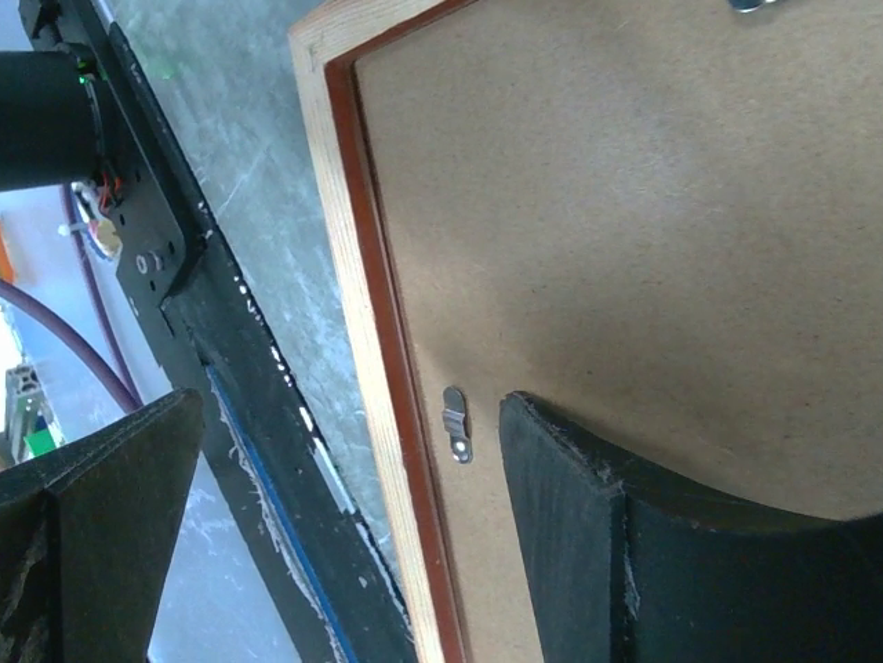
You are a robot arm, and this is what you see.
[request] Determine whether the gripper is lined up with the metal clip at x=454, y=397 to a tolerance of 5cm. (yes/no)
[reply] Yes.
